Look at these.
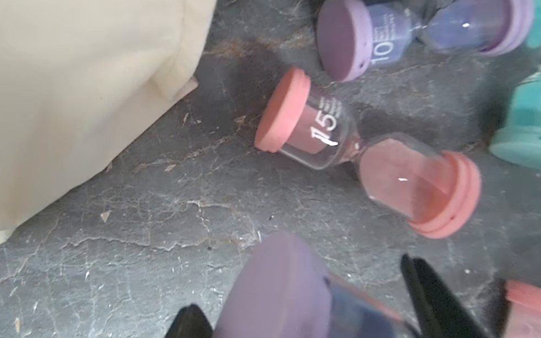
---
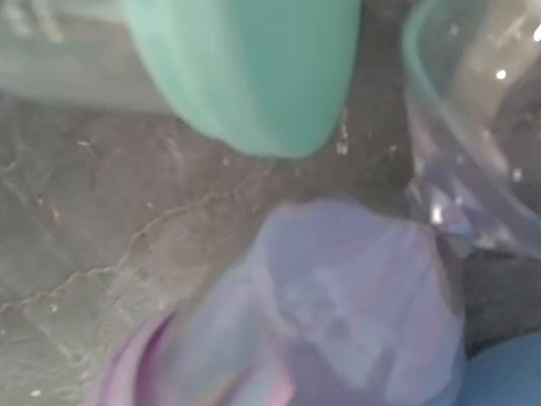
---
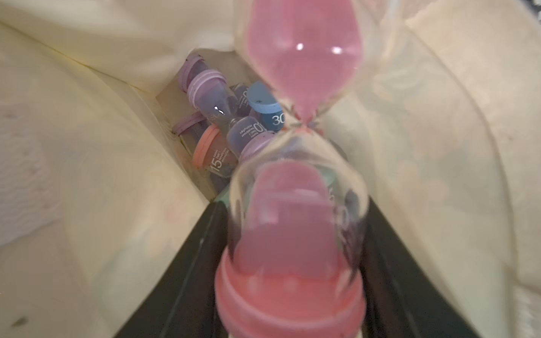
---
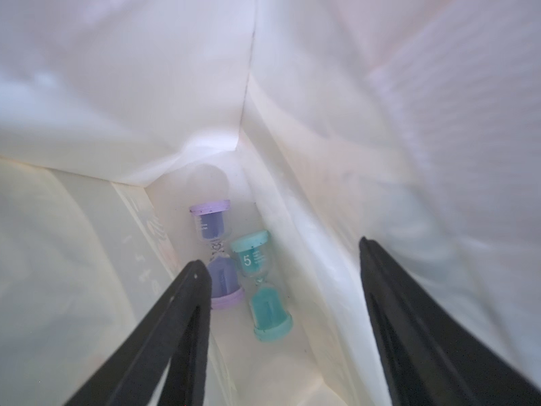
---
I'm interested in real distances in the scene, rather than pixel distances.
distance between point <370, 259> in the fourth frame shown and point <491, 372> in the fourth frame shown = 39 mm.
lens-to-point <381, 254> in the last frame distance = 85 mm.
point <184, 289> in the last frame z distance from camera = 75 mm.
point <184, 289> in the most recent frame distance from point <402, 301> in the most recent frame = 67 mm.
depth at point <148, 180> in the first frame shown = 192 mm.
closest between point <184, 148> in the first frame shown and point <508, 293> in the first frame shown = Point <184, 148> in the first frame shown.
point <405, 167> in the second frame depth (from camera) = 91 mm.
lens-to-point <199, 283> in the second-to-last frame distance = 69 mm.
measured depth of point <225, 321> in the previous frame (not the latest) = 75 mm.
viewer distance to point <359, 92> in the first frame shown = 249 mm.
